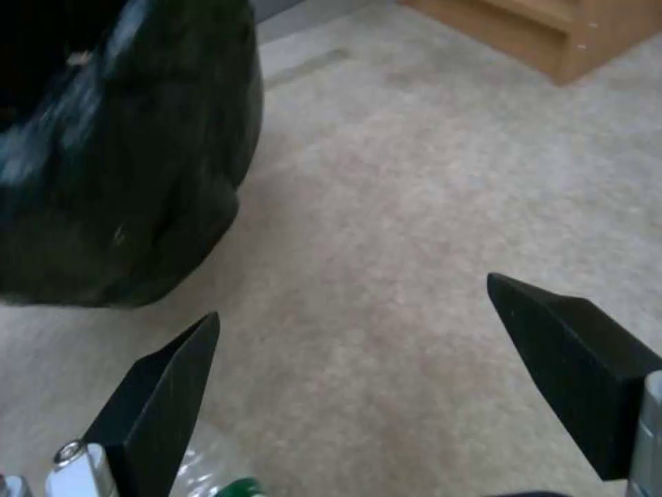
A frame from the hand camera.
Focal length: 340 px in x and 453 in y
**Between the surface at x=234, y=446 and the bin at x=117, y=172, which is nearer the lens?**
The bin at x=117, y=172.

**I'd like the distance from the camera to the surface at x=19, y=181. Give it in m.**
About 0.152 m.

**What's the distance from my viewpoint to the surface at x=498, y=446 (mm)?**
About 236 mm.

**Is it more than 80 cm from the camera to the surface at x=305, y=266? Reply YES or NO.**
NO.

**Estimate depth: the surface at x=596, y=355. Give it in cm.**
About 7.9 cm.

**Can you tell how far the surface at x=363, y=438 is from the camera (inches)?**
About 9.7 in.

